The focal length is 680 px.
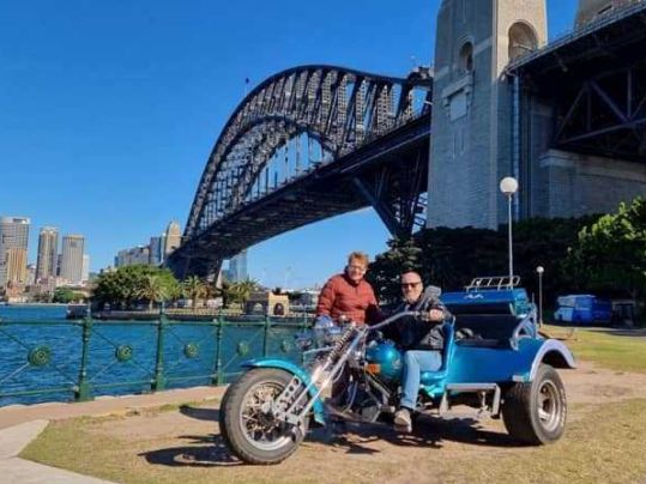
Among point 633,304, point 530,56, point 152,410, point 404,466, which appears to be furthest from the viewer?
point 530,56

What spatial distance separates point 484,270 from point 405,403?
1548 inches

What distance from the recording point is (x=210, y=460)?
17.4ft

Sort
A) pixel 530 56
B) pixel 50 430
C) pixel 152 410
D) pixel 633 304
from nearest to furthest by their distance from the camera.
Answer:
pixel 50 430 → pixel 152 410 → pixel 633 304 → pixel 530 56

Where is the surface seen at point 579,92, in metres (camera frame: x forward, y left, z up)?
(48.96, -18.39, 10.70)

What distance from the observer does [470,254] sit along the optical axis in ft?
143

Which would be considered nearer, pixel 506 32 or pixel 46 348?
pixel 46 348

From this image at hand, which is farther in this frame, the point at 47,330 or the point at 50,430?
the point at 47,330

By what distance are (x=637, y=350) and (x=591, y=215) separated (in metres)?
30.6

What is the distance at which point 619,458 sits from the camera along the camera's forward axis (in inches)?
219

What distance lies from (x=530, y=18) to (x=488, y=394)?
163 ft

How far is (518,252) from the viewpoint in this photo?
41.8 meters

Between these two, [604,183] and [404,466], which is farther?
[604,183]

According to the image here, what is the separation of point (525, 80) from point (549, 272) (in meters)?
14.4

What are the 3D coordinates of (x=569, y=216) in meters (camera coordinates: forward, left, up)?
(48.77, -17.64, 1.84)

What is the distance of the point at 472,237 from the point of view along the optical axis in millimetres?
44686

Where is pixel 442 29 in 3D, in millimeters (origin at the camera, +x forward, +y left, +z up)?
(55905, -9827, 17442)

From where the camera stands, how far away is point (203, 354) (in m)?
31.0

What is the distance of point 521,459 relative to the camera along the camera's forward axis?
5604mm

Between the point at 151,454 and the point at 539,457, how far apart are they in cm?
320

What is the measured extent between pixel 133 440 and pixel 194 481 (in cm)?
174

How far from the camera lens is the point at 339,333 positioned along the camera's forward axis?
5.49 meters

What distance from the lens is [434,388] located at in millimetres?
5834
